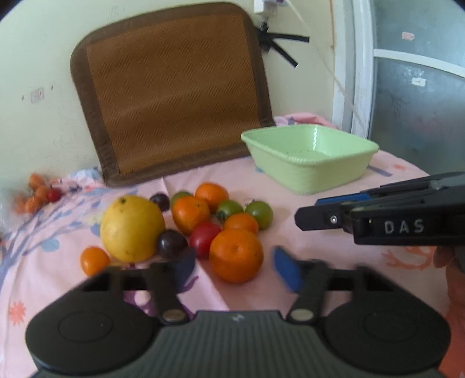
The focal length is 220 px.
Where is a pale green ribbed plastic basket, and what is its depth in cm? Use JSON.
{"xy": [283, 158], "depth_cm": 23.8}
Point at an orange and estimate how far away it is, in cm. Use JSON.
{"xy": [236, 251], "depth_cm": 15.1}
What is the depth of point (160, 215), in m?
0.189
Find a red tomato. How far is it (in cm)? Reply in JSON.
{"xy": [204, 234], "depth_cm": 17.9}
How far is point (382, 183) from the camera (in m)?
0.279
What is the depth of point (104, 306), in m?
0.056
